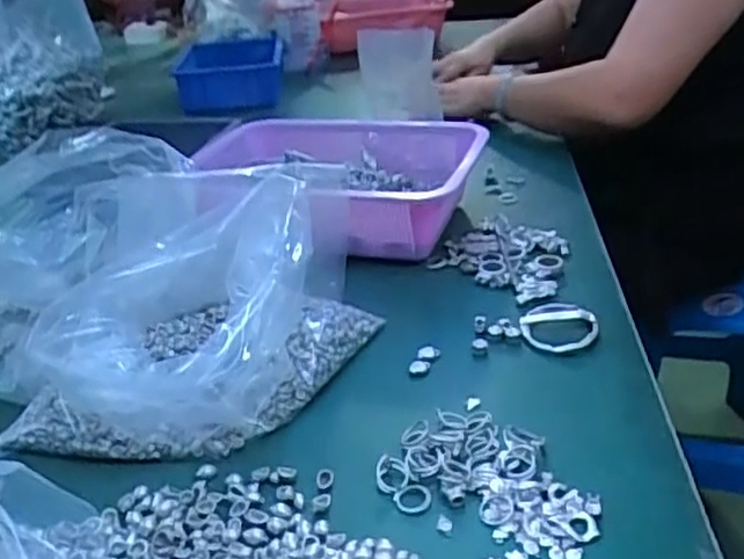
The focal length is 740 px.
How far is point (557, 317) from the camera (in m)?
0.593
